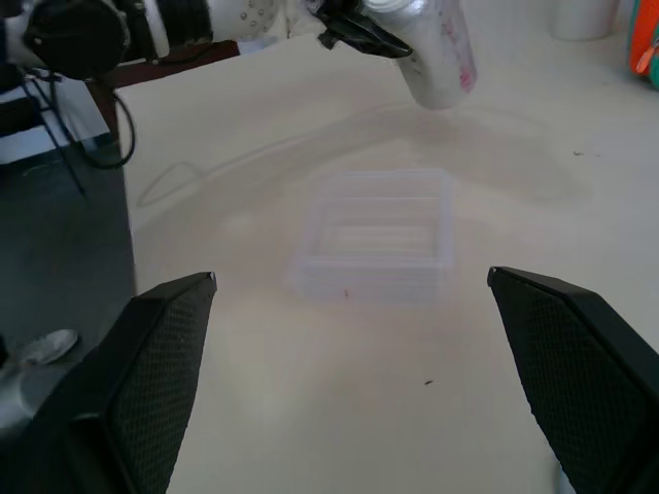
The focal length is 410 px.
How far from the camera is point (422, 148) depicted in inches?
15.39

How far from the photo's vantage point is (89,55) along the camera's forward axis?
295 millimetres

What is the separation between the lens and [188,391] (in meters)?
0.082

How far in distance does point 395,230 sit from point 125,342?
0.834ft

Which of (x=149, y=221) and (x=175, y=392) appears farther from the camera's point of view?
(x=149, y=221)

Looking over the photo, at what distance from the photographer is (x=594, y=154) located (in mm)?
339

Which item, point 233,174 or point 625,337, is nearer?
point 625,337

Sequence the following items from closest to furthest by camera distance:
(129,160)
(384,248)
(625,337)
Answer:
(625,337) < (384,248) < (129,160)

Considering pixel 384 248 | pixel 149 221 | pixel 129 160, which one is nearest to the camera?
pixel 384 248

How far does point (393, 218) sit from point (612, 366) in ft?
0.837

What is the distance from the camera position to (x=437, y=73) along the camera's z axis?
32.2 cm

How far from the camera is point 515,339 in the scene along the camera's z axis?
9.2cm

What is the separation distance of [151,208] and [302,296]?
0.677 feet

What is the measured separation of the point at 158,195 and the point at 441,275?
0.953 ft

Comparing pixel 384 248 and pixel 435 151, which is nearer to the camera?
pixel 384 248

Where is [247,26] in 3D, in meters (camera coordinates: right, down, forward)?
(-0.061, -0.187, 0.343)

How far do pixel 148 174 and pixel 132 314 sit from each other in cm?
41.3

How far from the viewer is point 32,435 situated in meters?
0.051

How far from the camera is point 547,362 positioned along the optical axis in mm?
78

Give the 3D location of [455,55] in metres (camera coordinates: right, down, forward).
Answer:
(0.107, -0.150, 0.315)

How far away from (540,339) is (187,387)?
71 millimetres

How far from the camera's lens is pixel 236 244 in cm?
32.3

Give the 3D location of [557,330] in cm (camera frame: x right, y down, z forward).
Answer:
(4.4, 1.6, 7.4)
